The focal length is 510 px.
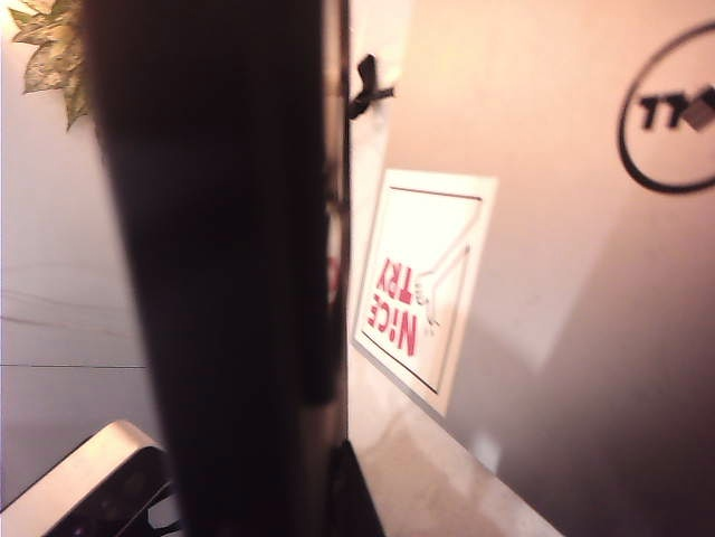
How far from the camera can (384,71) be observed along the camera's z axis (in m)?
0.319

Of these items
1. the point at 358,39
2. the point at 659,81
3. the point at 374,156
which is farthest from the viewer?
the point at 358,39

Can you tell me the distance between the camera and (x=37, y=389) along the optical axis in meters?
0.983

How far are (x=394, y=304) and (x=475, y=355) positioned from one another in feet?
0.210

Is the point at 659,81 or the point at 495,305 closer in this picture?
the point at 659,81

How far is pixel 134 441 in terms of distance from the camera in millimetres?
177

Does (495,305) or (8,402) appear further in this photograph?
(8,402)

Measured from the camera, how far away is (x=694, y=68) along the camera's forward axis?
0.385 feet

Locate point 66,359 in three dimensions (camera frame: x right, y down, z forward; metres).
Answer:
(-0.578, 0.180, 0.992)

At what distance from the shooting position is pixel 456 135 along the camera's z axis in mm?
204

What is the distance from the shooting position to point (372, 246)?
0.264 m

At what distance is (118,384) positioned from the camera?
40.44 inches

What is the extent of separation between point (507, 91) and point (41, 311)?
3.408 ft

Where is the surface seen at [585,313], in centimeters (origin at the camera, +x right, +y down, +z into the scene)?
(6.0, 1.3, 13.8)

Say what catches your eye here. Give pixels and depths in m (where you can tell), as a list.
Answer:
- red-and-white sticker (425,281): 0.213 m
- phone (225,281)

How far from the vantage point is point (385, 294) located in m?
0.244

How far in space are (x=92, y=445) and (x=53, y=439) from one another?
3.328ft

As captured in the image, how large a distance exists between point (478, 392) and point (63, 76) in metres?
1.022
